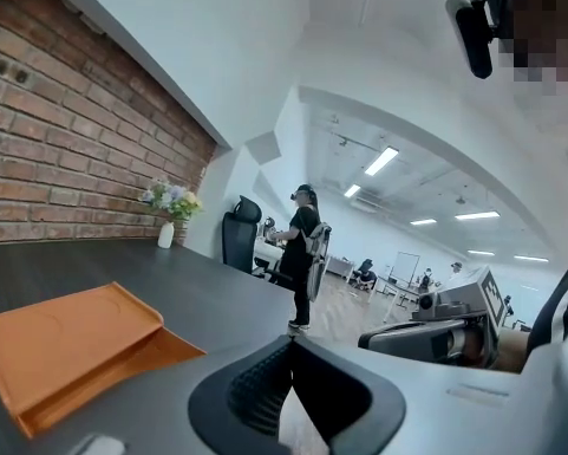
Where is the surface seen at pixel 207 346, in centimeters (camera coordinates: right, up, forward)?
(-15.5, -23.1, 28.7)

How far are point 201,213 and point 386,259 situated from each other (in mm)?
4666

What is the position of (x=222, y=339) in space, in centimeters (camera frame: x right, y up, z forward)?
(-13.6, -23.9, 32.6)

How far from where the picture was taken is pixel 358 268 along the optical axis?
436.4 centimetres

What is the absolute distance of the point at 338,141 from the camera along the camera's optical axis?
311.8 centimetres

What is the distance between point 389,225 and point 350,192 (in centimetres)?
138.1

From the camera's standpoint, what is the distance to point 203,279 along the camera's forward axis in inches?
23.29

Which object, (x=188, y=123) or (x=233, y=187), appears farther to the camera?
(x=233, y=187)

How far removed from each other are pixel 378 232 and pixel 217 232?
439.3cm

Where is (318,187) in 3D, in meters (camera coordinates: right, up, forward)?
(0.901, 1.079, 4.682)

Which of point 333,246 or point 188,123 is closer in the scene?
point 188,123

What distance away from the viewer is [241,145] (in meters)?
1.075

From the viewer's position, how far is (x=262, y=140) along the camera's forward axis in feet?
3.686

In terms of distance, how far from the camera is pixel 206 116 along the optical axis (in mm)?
744

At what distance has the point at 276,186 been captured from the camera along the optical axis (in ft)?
7.365

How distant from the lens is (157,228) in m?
0.827

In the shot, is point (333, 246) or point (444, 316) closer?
point (444, 316)

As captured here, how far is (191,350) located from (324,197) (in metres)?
4.688

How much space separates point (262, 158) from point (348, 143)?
241.1 cm

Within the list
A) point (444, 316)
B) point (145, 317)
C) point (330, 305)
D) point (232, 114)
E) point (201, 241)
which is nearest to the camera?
point (444, 316)

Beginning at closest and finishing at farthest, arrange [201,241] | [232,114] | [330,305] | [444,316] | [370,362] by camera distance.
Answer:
[370,362] < [444,316] < [232,114] < [201,241] < [330,305]

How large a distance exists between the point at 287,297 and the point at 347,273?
4.237 meters

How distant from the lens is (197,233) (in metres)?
1.058
